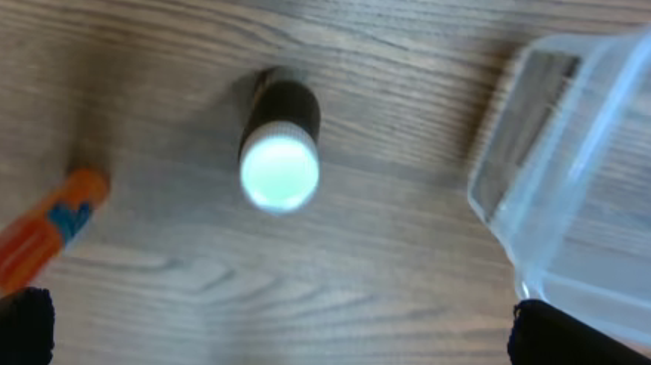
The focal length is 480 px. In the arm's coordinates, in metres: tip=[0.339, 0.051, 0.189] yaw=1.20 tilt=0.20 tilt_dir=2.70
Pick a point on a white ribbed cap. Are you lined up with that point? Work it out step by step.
White ribbed cap: at (280, 167)
Where the gripper would land: (274, 181)
Gap right in the picture ≈ 0.002 m
Gap up in the picture ≈ 0.006 m
Picture right, in the arm's axes = (cos(yaw), sin(yaw)) = (cos(1.20), sin(1.20)) = (0.362, 0.932)
Picture up, in the arm's axes = (-sin(yaw), cos(yaw)) = (-0.932, 0.362)
Move = gap right × picture right + gap up × picture up = 0.002 × (0.362, 0.932) + 0.006 × (-0.932, 0.362) = (-0.005, 0.004) m
Goal = tip + move = (0.339, 0.051) + (-0.005, 0.004) = (0.334, 0.055) m
Distance to move = √((-0.005)² + 0.004²) = 0.006 m
Lined up (within 0.02 m)? 0.006 < 0.02, so yes
